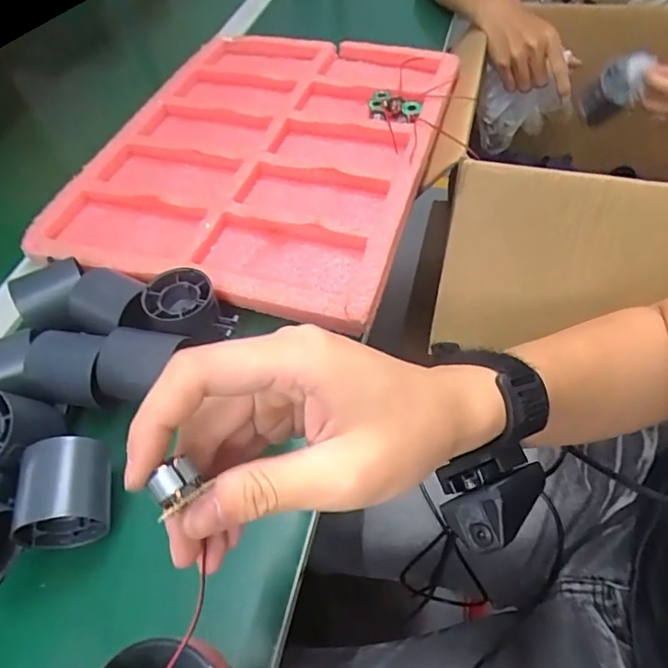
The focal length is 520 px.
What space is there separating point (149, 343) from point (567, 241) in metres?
0.391

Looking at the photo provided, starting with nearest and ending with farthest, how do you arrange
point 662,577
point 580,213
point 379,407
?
1. point 379,407
2. point 662,577
3. point 580,213

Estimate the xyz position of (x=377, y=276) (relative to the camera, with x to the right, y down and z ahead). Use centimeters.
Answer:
(3.6, -4.7, 42.6)

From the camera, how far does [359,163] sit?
0.533 meters

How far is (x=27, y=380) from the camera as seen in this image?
37.7 centimetres

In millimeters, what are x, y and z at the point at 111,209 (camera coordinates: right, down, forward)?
(-225, -127, 527)

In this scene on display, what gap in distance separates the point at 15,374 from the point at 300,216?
265mm

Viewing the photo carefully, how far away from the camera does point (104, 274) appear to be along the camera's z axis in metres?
0.435

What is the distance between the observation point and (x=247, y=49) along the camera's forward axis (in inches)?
27.93

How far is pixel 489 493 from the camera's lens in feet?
0.799

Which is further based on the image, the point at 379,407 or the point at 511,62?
the point at 511,62

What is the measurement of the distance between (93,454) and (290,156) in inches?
13.99

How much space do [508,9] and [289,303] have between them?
549mm

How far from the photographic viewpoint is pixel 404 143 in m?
0.548

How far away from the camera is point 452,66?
2.137ft

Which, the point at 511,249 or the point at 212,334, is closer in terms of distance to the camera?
the point at 212,334

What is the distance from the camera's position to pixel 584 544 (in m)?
0.424

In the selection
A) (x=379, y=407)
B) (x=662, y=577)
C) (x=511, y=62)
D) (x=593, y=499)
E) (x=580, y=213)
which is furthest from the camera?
(x=511, y=62)

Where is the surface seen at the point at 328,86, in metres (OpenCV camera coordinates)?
(-0.007, -0.305, 0.641)

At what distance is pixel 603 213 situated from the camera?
0.487m

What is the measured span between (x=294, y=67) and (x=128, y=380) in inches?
20.10

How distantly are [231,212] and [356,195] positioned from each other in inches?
4.91
